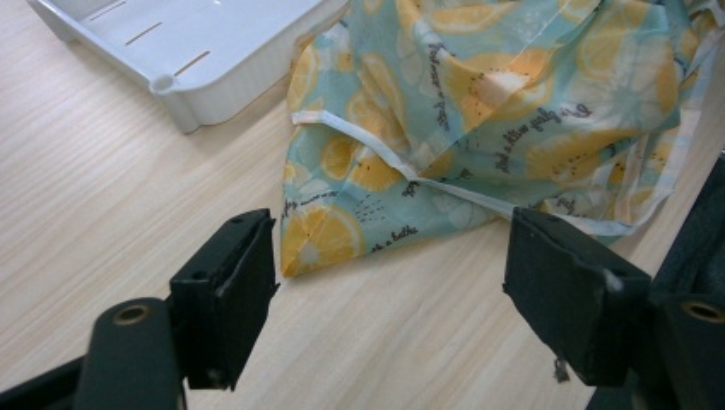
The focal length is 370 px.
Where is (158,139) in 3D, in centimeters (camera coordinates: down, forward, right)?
(-4.4, 24.4, -13.5)

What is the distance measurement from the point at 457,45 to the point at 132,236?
195mm

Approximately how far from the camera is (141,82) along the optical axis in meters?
0.247

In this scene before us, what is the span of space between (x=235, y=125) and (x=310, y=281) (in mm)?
123

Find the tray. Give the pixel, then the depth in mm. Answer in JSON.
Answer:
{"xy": [212, 52], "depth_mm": 285}

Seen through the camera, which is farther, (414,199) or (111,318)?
(414,199)

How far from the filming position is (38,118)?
258 millimetres

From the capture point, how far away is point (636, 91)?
115mm

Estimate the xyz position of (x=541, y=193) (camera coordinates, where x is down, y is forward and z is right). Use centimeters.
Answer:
(-0.6, 18.5, 8.9)

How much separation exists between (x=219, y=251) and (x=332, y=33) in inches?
7.59

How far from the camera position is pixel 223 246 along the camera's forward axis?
7.9cm

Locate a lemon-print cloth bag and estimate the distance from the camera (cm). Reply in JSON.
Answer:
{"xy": [477, 103], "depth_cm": 13.4}

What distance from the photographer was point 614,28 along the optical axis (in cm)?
12.1

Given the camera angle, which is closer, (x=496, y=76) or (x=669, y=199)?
(x=496, y=76)

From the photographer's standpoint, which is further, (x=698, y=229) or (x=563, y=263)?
(x=698, y=229)

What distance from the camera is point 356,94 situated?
0.679 feet

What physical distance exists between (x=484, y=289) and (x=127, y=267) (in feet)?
0.616

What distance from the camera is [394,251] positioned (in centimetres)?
19.7

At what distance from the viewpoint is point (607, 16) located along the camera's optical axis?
0.408 ft
